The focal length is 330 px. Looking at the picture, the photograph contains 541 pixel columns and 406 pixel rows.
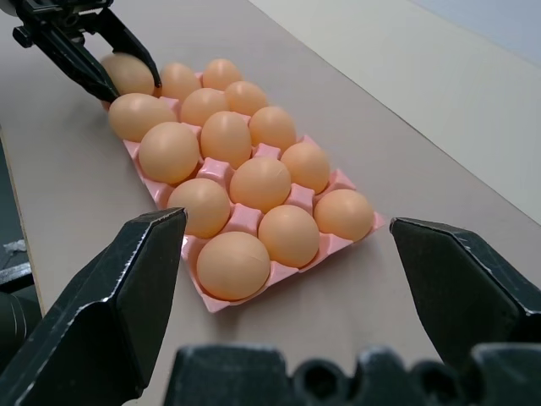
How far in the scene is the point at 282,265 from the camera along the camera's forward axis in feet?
0.669

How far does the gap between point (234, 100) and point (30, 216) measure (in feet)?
0.596

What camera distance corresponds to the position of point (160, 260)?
0.076 metres

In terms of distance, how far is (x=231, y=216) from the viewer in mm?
221

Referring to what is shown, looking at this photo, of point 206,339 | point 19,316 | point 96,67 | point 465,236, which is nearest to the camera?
point 465,236

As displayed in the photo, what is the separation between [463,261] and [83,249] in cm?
23.7

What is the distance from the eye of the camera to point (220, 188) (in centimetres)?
21.8

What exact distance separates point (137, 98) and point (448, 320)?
0.248 meters

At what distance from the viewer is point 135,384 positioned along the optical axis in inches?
2.56

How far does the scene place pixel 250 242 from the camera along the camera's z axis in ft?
0.647

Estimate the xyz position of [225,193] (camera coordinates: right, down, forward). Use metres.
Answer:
(-0.027, -0.006, 0.221)

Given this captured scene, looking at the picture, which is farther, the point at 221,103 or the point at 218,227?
the point at 221,103

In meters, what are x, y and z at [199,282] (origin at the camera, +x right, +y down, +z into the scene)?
(-0.039, 0.047, 0.196)

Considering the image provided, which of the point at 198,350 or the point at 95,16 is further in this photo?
the point at 95,16

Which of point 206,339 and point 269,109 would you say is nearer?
point 206,339

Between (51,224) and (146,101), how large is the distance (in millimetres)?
115

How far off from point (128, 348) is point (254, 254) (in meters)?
0.134

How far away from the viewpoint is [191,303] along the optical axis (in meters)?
0.216

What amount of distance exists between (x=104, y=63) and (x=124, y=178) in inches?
3.84

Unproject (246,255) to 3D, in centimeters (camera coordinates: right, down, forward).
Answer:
(-1.1, 3.0, 19.1)

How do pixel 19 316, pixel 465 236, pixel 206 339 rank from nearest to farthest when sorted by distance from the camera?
pixel 465 236 → pixel 206 339 → pixel 19 316

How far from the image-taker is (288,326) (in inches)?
8.22

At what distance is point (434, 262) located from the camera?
7.9 centimetres
